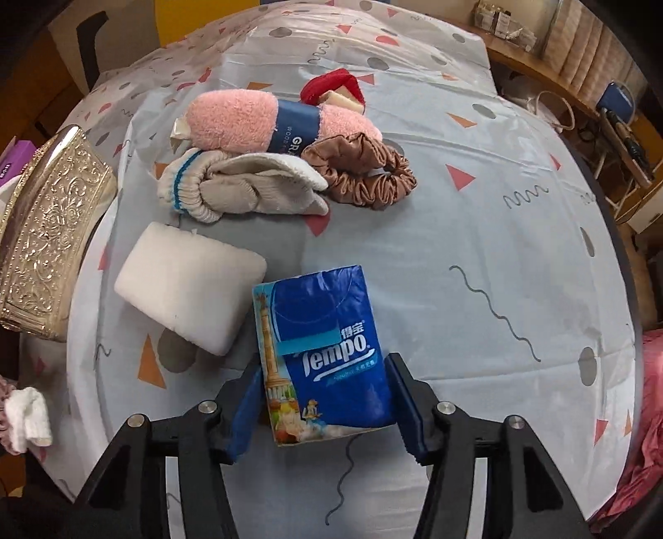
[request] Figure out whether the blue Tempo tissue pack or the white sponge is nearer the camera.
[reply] The blue Tempo tissue pack
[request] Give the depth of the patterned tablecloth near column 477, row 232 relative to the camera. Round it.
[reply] 15 centimeters
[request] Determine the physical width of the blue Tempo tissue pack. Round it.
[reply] 5 centimeters
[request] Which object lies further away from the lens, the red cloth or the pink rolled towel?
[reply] The red cloth
